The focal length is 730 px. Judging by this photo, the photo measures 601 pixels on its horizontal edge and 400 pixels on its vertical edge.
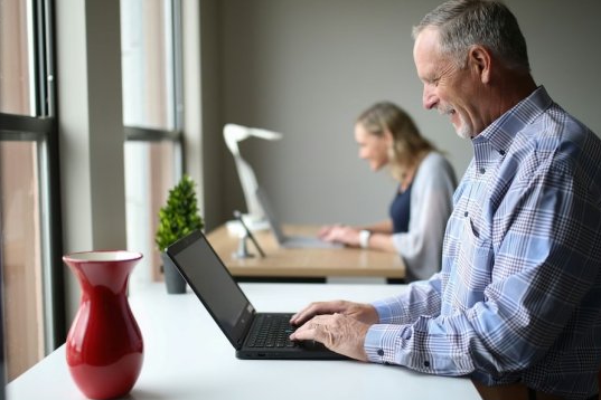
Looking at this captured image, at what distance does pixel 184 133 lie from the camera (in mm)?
3943

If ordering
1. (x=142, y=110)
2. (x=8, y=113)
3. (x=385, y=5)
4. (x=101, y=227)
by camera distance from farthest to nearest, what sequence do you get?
1. (x=385, y=5)
2. (x=142, y=110)
3. (x=101, y=227)
4. (x=8, y=113)

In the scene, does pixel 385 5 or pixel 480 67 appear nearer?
pixel 480 67

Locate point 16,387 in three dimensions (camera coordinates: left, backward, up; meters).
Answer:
(0.49, -1.26, -0.33)

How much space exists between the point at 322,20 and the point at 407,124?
1.51m

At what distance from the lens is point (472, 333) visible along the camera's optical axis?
1.24 m

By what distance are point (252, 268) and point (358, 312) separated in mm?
1107

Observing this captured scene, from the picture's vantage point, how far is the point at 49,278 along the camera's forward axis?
80.3 inches

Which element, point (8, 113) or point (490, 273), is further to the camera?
point (8, 113)

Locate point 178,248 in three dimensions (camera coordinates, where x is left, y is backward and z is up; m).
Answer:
(0.25, -1.49, -0.10)

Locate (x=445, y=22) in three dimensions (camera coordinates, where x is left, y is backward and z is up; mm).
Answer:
(-290, -1448, 353)

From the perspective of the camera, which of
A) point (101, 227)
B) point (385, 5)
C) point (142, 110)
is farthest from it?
point (385, 5)

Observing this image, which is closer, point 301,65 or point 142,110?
point 142,110

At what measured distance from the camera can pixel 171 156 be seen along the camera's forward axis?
146 inches

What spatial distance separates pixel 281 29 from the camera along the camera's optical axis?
14.8ft

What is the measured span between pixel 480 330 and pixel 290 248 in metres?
1.95

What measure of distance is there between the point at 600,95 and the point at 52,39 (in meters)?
3.45

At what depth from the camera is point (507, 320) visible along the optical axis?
1210mm

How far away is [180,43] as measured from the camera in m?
3.93

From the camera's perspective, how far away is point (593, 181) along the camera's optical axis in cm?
128

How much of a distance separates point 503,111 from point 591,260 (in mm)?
360

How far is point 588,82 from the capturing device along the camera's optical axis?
4404 mm

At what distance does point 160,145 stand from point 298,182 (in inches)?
52.4
